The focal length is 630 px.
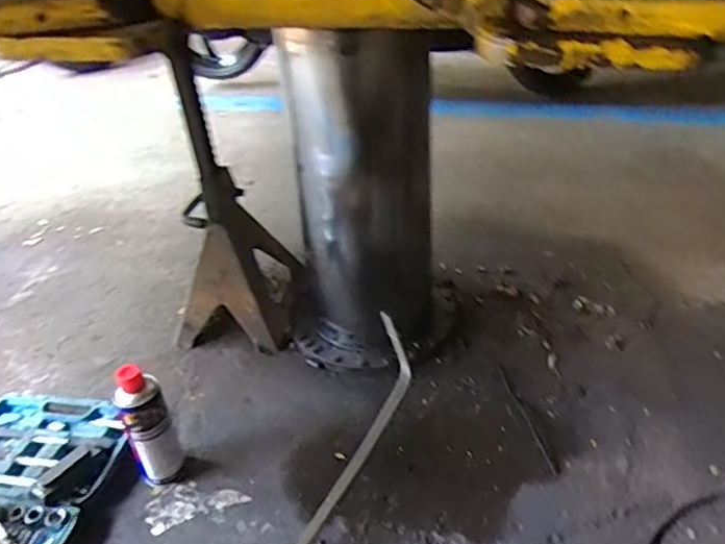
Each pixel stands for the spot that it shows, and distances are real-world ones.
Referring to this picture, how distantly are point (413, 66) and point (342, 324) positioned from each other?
0.512m

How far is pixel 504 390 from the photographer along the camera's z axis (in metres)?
1.087

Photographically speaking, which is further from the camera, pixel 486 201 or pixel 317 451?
pixel 486 201

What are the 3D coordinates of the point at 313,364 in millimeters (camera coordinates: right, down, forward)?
(-92, 171, 1178)

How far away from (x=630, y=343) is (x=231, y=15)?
87.6 centimetres

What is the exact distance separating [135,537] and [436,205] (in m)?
0.896

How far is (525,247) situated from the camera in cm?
139.8

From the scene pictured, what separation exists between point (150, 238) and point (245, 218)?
1.731 ft

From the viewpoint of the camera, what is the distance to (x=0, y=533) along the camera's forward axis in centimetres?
89.7

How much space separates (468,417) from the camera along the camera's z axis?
104.8 cm

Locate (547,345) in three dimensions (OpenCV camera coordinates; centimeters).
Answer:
(34.1, 13.5, 116.5)

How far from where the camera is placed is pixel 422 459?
0.979 metres

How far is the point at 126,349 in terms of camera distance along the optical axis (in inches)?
50.16

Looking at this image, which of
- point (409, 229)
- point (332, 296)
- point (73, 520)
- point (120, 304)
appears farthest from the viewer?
point (120, 304)

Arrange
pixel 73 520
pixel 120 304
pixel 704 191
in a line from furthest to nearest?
1. pixel 704 191
2. pixel 120 304
3. pixel 73 520

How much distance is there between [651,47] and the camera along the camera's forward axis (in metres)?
0.640

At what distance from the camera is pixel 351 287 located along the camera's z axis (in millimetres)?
1192

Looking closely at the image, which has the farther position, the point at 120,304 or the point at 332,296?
the point at 120,304

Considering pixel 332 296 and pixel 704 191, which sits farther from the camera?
pixel 704 191

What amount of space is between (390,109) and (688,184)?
1.045 m

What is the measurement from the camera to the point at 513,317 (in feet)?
4.064

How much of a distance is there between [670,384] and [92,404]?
3.282 ft

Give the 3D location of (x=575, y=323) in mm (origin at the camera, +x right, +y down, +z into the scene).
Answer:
(408, 99, 1210)
